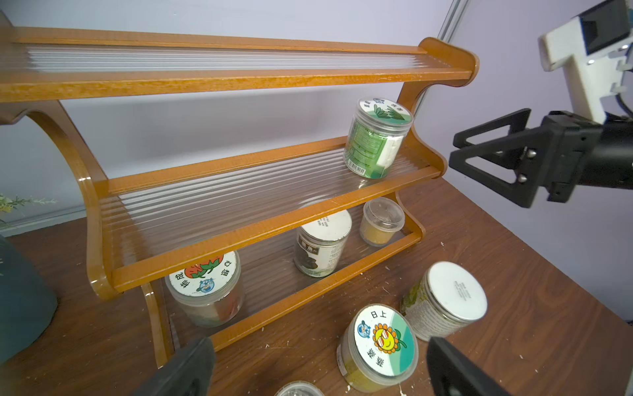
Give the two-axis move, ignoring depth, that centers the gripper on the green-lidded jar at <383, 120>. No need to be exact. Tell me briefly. Translate 91 mm to the right and 58 mm up.
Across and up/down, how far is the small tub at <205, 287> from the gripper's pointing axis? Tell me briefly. You'd move 128 mm to the left and 98 mm down.
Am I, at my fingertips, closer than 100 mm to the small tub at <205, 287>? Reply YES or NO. NO
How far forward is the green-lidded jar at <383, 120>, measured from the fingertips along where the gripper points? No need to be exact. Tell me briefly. I'd say 259 mm.
